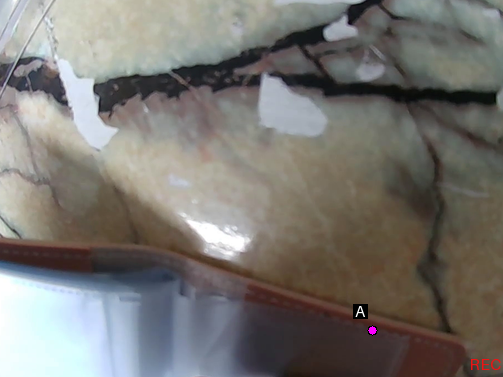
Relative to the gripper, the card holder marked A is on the right.
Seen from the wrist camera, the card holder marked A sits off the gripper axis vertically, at 2 centimeters up.
